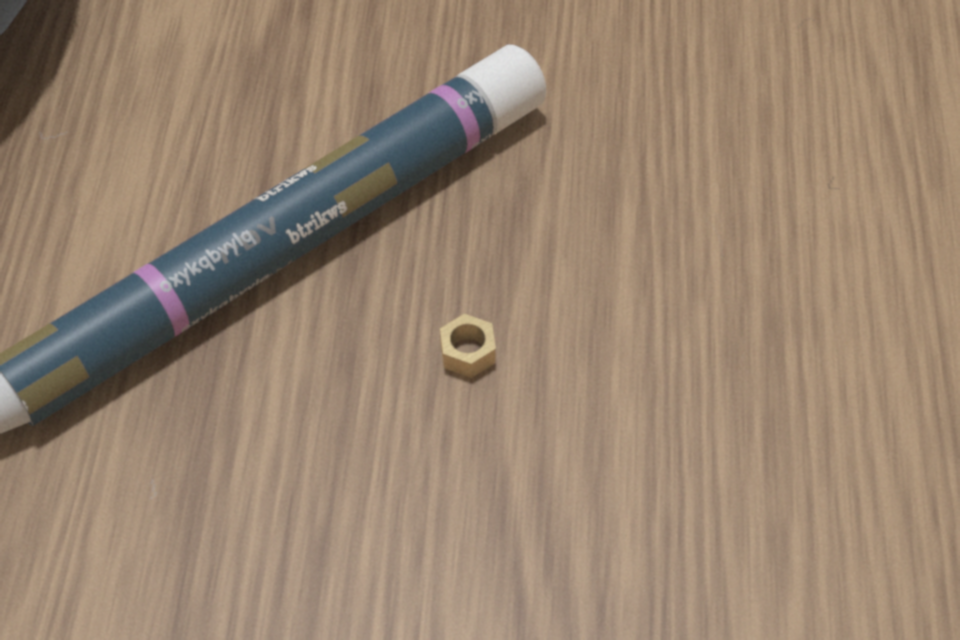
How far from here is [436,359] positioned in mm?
292

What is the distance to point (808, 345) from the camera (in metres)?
0.294

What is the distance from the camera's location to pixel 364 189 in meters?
0.301

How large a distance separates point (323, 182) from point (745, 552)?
10.4 centimetres

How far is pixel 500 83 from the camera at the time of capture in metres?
0.314

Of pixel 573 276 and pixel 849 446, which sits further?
pixel 573 276

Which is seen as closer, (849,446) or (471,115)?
(849,446)

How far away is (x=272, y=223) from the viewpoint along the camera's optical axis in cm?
29.3

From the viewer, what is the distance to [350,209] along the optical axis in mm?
301

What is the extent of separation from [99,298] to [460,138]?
0.253 ft

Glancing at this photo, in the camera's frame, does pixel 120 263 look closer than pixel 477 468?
No

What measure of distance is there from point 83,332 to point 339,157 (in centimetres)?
5.9

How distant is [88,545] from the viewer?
0.270 meters

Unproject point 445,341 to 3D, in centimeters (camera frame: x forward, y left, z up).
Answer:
(28.8, 0.6, -0.4)

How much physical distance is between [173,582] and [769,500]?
4.07 inches

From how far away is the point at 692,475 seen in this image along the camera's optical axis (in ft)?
0.911

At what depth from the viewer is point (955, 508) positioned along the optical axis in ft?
0.899

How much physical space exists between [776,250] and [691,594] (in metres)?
0.076

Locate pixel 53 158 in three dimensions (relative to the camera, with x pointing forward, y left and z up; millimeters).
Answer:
(320, 87, 33)

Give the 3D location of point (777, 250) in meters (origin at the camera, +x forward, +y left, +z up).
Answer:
(0.306, -0.058, 0.014)

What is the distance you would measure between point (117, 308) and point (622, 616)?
0.341 ft
